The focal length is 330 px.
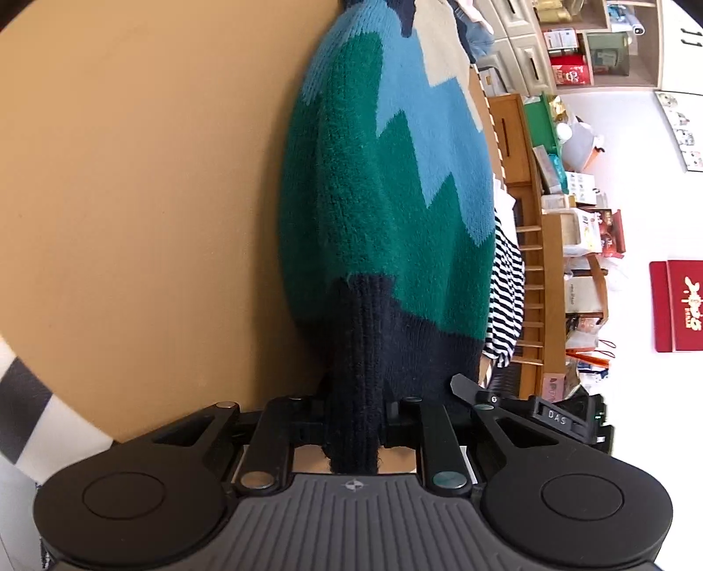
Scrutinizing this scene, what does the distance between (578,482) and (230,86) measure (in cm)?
17.1

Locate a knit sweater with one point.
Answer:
(386,211)

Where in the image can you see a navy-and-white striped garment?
[507,281]

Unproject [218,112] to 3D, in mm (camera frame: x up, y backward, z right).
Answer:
(74, -103, -53)

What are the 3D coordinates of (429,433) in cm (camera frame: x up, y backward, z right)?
(-3.3, -7.9, 1.9)

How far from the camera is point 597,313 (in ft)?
2.610

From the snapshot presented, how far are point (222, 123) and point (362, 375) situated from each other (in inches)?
4.23

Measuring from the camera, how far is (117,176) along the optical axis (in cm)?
7.5

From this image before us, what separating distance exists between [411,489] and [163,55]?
6.07 inches

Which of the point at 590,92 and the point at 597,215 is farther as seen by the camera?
the point at 590,92

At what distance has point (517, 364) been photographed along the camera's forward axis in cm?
84.4

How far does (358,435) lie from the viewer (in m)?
0.101

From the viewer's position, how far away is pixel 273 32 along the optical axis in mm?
120

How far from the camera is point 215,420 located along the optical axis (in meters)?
0.084

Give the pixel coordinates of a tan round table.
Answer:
(131, 198)

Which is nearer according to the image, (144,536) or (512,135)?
(144,536)

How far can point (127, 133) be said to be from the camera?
0.075m

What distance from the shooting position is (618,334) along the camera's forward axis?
36.29 inches

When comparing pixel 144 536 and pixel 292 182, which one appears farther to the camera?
pixel 292 182

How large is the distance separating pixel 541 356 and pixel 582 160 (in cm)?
76.5
